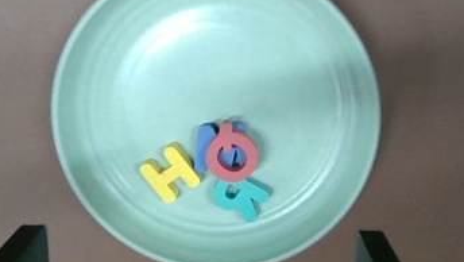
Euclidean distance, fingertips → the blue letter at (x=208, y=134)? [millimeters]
Approx. 174 mm
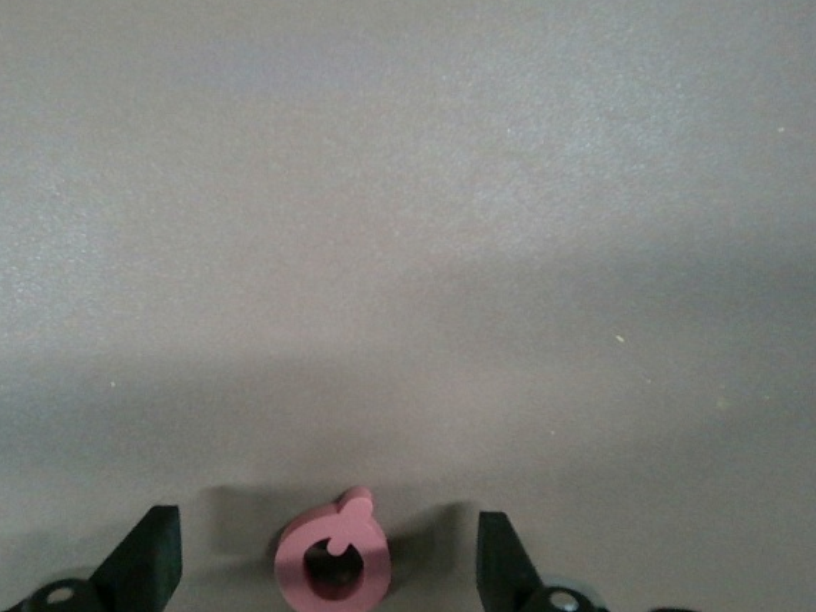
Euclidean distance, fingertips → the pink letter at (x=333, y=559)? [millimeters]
Approx. 5 mm
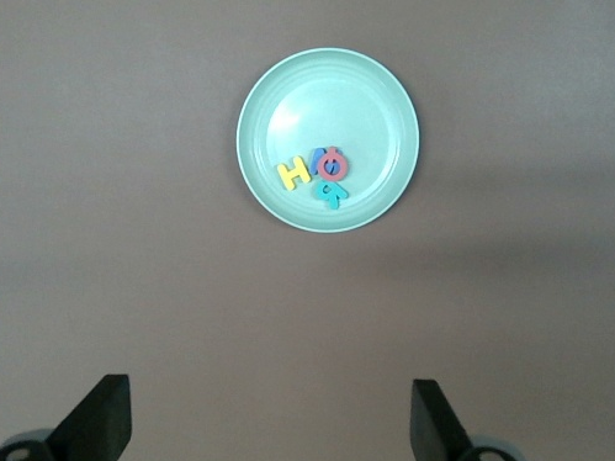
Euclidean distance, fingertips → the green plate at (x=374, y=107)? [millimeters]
Approx. 425 mm
